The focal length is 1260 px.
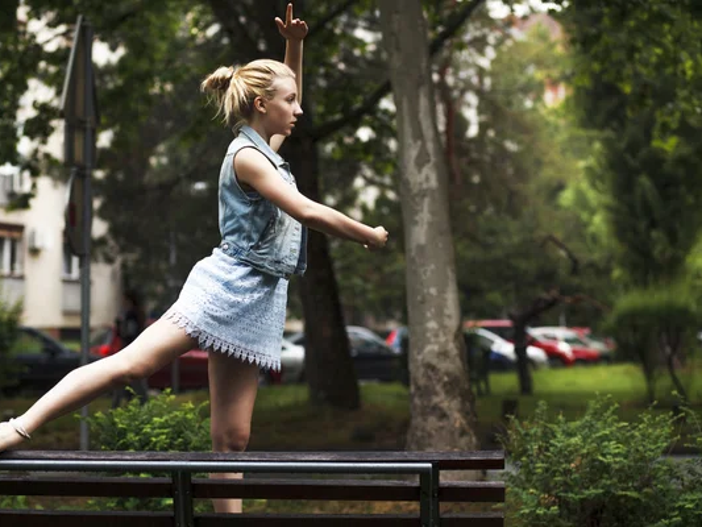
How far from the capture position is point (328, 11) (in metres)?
17.8

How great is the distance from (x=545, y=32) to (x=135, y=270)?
55.8 feet

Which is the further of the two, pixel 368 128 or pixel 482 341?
pixel 482 341

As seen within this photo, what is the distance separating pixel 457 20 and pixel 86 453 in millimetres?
12877

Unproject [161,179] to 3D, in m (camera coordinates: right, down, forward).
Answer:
(-4.78, -2.11, 31.66)

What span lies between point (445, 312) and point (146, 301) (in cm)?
3314

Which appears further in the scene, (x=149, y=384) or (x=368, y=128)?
(x=149, y=384)

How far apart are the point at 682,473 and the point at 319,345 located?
12001 millimetres

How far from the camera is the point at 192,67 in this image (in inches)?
770

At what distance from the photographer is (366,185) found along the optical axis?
2972 cm

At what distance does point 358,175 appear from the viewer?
28722 millimetres

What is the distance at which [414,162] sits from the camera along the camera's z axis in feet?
32.1

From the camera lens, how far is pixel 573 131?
117ft

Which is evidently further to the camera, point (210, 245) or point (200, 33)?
point (210, 245)

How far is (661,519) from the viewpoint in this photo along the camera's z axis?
17.7ft

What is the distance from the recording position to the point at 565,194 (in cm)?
4987

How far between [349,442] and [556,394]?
944 centimetres

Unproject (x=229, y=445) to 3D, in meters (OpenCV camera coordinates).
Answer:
(-0.40, 0.60, 4.14)

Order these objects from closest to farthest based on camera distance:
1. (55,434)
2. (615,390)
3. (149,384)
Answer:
(55,434) → (615,390) → (149,384)

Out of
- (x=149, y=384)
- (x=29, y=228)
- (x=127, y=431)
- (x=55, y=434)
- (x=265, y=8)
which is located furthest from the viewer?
(x=29, y=228)

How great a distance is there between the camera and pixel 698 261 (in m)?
35.2

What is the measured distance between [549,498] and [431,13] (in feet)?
42.7

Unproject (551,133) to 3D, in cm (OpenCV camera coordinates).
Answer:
(558, -362, 3518)
